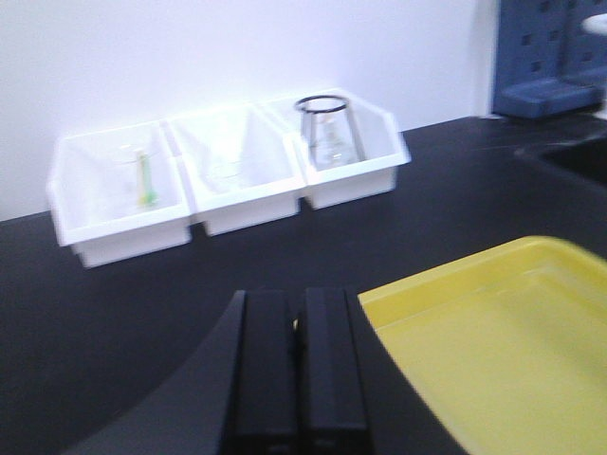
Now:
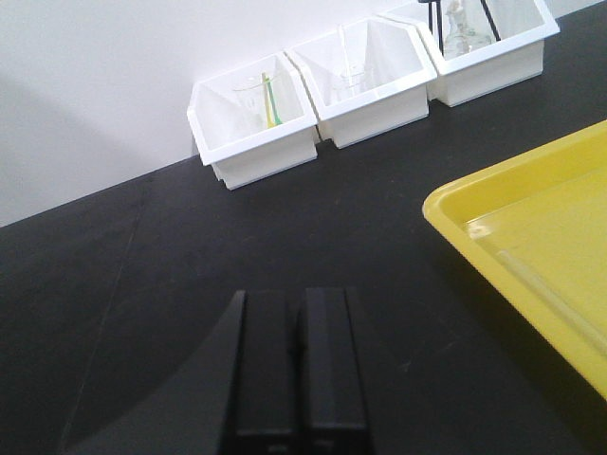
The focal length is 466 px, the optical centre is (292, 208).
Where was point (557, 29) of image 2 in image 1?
[406, 160]
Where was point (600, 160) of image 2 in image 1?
[431, 300]
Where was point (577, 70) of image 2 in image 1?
[418, 193]
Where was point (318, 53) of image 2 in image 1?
[198, 129]
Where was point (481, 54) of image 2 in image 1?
[344, 171]
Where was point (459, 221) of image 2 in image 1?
hidden
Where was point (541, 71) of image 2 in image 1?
[393, 188]
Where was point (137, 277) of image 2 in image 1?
out of view
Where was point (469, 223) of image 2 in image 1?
hidden
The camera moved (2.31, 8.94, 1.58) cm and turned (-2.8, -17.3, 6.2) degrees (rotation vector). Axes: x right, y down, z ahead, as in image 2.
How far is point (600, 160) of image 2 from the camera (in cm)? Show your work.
Same point in image 1: (431, 300)
Lens distortion: small
Corrected for the turn = (431, 300) rotated by (2.8, 17.3, -6.2) degrees = (613, 263)
Disparity in y = 263 - 160 = 103 px
Pixels from centre = 263 - 208 = 55 px
Depth = (focal length * move down - pixels from centre * move ahead) / disparity = (466 * 8.94 - 55 * 1.58) / 103 = (4166.04 - 86.9) / 103 = 4079.14 / 103 = 39.6 cm
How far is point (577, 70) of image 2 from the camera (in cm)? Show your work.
Same point in image 1: (418, 193)
Lens distortion: small
Corrected for the turn = (418, 193) rotated by (2.8, 17.3, -6.2) degrees = (584, 142)
Disparity in y = 142 - 70 = 72 px
Pixels from centre = 142 - 208 = -66 px
Depth = (focal length * move down - pixels from centre * move ahead) / disparity = (466 * 8.94 - (-66) * 1.58) / 72 = (4166.04 - (-104.28)) / 72 = 4270.32 / 72 = 59.3 cm
